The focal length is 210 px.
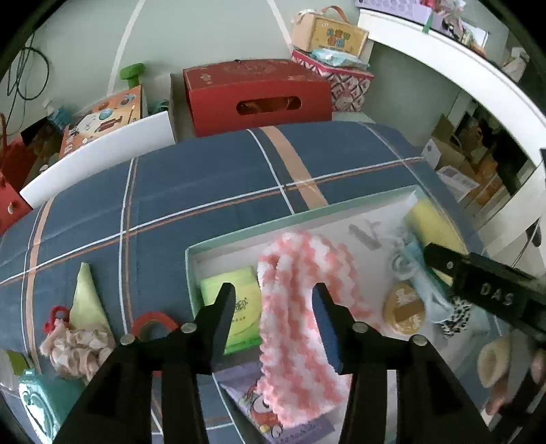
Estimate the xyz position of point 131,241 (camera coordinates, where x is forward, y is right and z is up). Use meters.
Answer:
(0.196, -0.156, -0.008)

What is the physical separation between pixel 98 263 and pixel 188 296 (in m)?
0.125

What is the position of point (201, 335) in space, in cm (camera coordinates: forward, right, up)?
(7.2, -2.8, -4.0)

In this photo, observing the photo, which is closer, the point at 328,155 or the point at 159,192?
the point at 159,192

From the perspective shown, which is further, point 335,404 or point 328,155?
point 328,155

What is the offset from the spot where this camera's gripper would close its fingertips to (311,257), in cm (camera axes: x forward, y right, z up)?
(2.4, 3.0, 1.8)

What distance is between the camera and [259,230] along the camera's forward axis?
0.187 meters

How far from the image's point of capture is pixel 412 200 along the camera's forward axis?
0.796 feet

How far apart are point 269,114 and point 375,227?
1.083 feet

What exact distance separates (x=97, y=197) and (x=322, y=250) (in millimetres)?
307

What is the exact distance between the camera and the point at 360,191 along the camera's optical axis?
0.255 m

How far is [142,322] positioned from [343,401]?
0.550ft

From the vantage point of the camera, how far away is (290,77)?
1.243 feet

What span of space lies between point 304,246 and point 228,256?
7.6 centimetres

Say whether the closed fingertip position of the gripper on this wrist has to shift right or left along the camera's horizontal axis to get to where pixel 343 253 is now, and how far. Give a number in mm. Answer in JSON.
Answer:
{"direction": "right", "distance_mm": 56}

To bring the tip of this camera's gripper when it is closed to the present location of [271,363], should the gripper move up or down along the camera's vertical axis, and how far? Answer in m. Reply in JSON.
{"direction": "down", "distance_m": 0.043}

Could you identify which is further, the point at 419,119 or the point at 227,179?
the point at 419,119

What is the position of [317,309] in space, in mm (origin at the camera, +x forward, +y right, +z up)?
(105, 24, -40)

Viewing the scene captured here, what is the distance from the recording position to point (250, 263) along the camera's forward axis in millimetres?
192

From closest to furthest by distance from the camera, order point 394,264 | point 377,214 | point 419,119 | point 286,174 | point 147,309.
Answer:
1. point 147,309
2. point 394,264
3. point 377,214
4. point 286,174
5. point 419,119

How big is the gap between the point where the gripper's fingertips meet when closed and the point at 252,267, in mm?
43

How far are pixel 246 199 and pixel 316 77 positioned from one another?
415 mm

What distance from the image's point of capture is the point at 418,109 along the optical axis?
870 millimetres

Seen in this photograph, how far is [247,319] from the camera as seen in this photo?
0.146 m

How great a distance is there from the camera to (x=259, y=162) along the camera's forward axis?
0.270 metres

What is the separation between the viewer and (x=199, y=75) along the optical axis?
0.362 meters

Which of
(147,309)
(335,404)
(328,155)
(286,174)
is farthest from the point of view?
(328,155)
